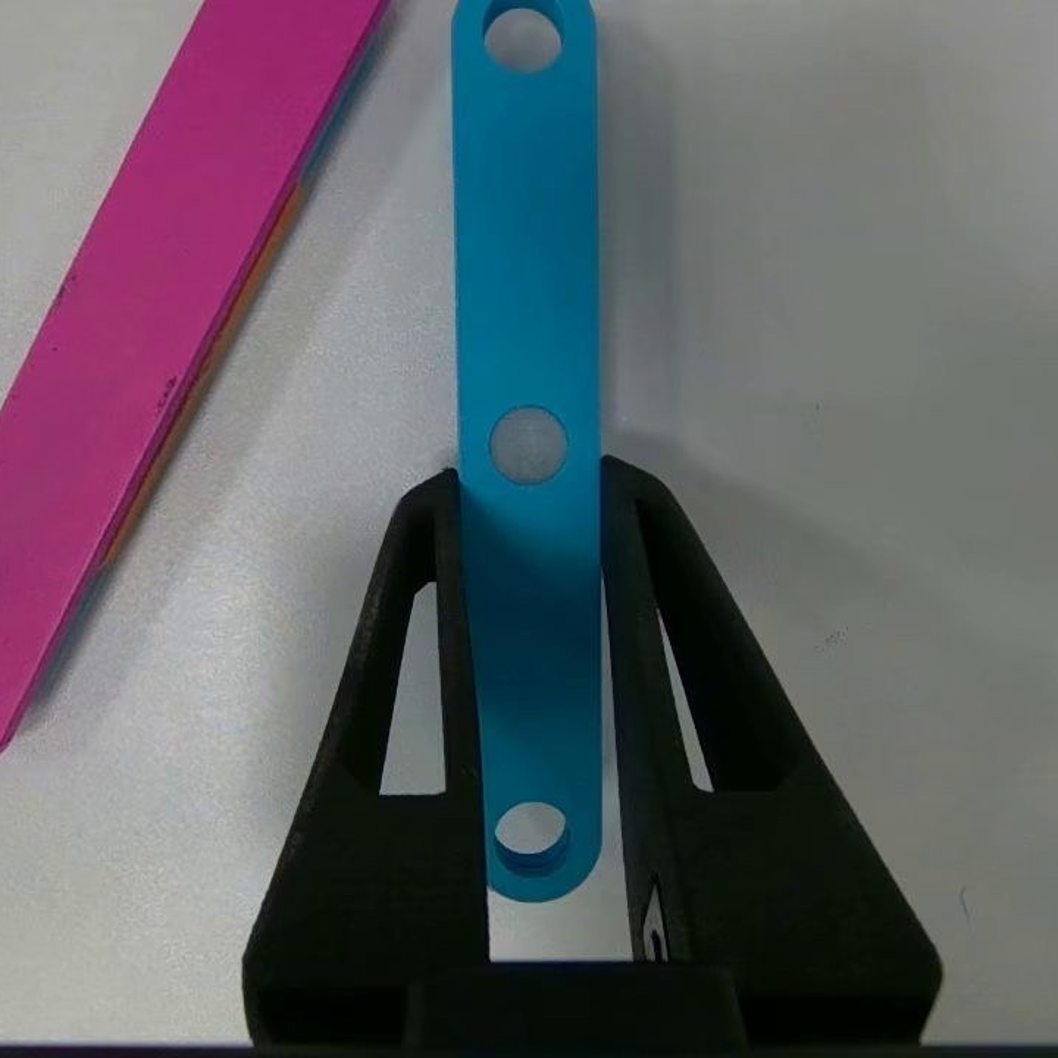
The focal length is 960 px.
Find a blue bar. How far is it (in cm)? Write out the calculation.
Position in the image: (526, 294)
Opposite edges: (459, 451), (602, 449)
Size in the image = √((602 - 459)² + (451 - 449)²) = 143 px
Actual size ≈ 1.8 cm
Distance = focal length × actual size / size in the image = 960 × 1.8 / 143 = 12.1 cm
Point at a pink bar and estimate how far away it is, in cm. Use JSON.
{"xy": [127, 384], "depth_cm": 12.1}
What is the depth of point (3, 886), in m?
0.139
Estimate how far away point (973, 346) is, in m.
0.134
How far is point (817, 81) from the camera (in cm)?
13.1
